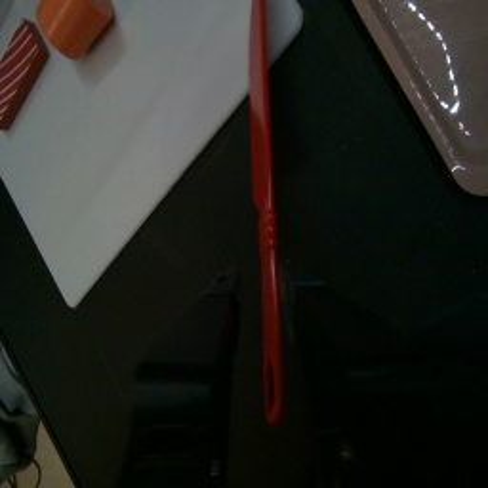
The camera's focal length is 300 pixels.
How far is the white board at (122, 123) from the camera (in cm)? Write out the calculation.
Real size ≈ 14.2 cm
Edge pixels: (47, 62), (182, 171)
Size in pixels = √((182 - 47)² + (171 - 62)²) = 174 px
Distance = focal length × real size / size in pixels = 300 × 14.2 / 174 = 24.5 cm
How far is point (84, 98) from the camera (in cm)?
23.9
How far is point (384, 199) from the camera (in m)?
0.179
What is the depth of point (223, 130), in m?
0.206
